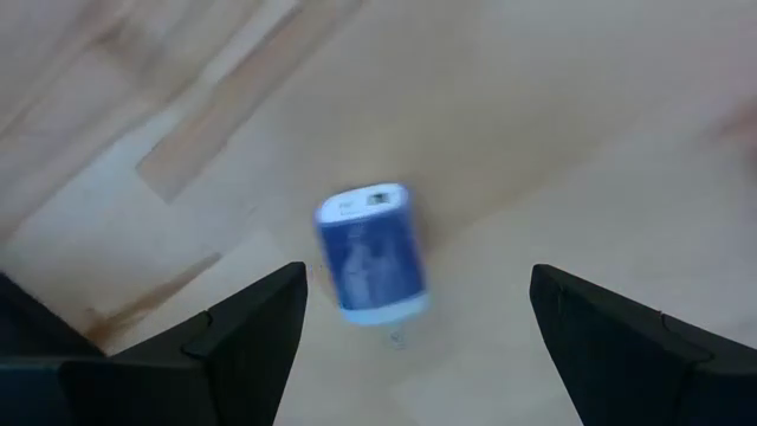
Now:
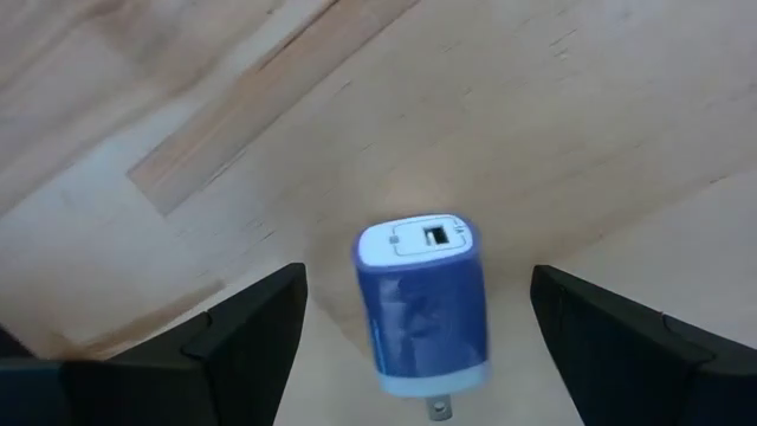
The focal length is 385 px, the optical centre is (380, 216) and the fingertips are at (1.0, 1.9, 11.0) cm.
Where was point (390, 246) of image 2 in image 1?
[341, 209]
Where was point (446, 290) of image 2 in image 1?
[384, 237]
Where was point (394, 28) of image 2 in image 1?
[345, 27]
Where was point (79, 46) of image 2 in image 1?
[89, 69]
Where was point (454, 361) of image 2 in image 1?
[398, 295]
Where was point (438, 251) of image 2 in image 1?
[375, 208]
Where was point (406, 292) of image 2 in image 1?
[353, 241]
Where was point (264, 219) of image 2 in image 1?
[247, 198]
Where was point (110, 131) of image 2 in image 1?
[118, 136]
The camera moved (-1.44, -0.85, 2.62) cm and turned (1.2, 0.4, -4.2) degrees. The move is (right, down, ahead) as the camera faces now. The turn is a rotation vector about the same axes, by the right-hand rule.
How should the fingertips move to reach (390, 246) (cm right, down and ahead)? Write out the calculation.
In image 1: (341, 209)
Lens distortion: small
Corrected for the turn = (341, 209) rotated by (-1.2, -0.4, 4.2) degrees = (339, 214)
Shift in x = 339 - 390 = -51 px
Pixels from centre = 339 - 380 = -41 px
Depth = (focal length * move right - pixels from centre * move ahead) / shift = (385 * (-1.44) - (-41) * 2.62) / (-51) = (-554.4 - (-107.42)) / (-51) = -446.98 / (-51) = 8.8 cm
Right of the camera = (x - centre x) * depth / focal length = (390 - 380) * 8.8 / 385 = 0.2 cm
Down from the camera = (y - centre y) * depth / focal length = (246 - 216) * 8.8 / 385 = 0.7 cm
Offset = (right, down, depth) - fingertips = (0.2, 0.7, 8.8) - (1.0, 1.9, 11.0) = (-0.8, -1.2, -2.2) cm
Between the fingers? no
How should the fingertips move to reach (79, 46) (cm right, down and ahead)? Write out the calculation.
In image 1: (89, 69)
Lens distortion: small
Corrected for the turn = (89, 69) rotated by (-1.2, -0.4, 4.2) degrees = (98, 57)
Shift in x = 98 - 79 = 19 px
Pixels from centre = 98 - 380 = -282 px
Depth = (focal length * move right - pixels from centre * move ahead) / shift = (385 * (-1.44) - (-282) * 2.62) / 19 = (-554.4 - (-738.84)) / 19 = 184.44 / 19 = 9.7 cm
Right of the camera = (x - centre x) * depth / focal length = (79 - 380) * 9.7 / 385 = -7.6 cm
Down from the camera = (y - centre y) * depth / focal length = (46 - 216) * 9.7 / 385 = -4.3 cm
Offset = (right, down, depth) - fingertips = (-7.6, -4.3, 9.7) - (1.0, 1.9, 11.0) = (-8.6, -6.2, -1.3) cm
Between the fingers? no
